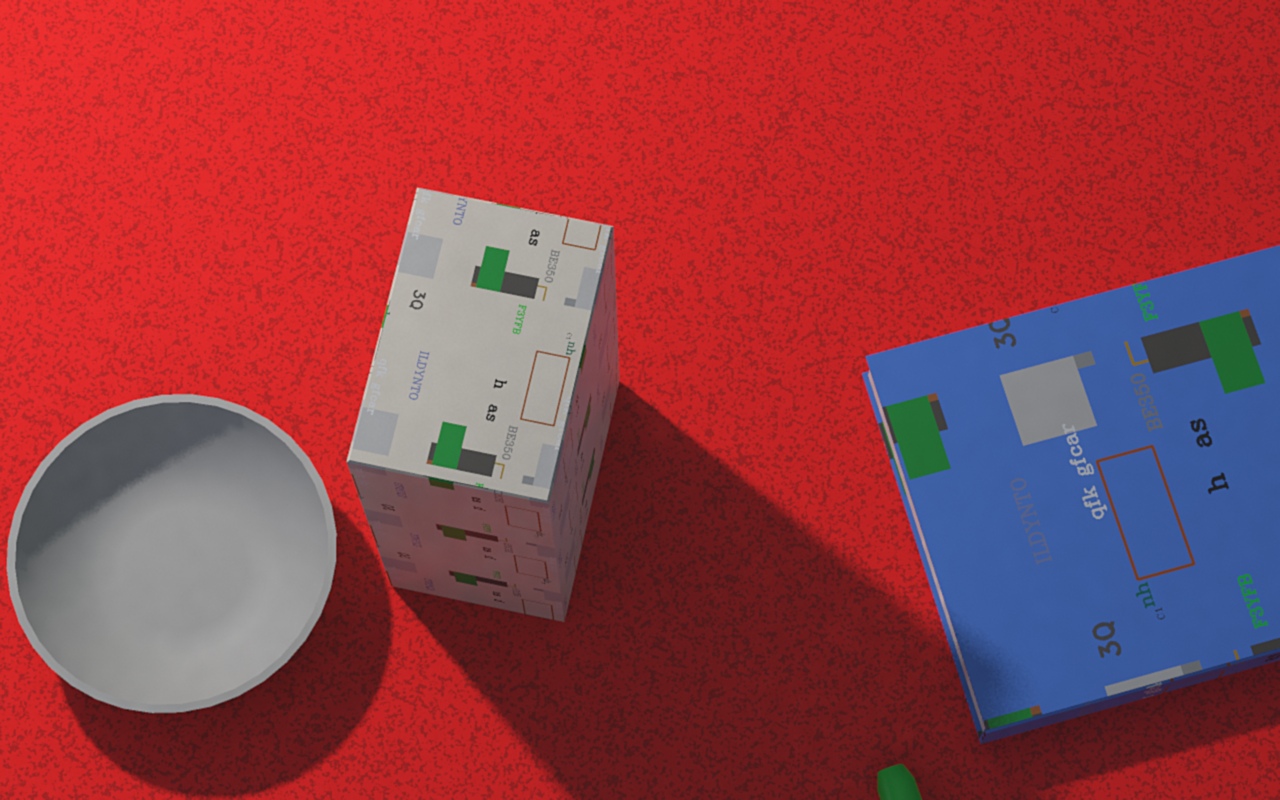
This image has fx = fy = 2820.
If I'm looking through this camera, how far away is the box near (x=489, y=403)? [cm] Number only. 90.9
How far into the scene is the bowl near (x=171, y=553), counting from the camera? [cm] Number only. 105.5
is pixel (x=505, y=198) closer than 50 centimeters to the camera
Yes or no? No.
